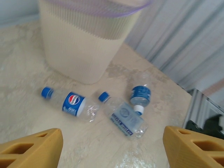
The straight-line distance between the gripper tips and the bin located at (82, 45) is 27 centimetres.
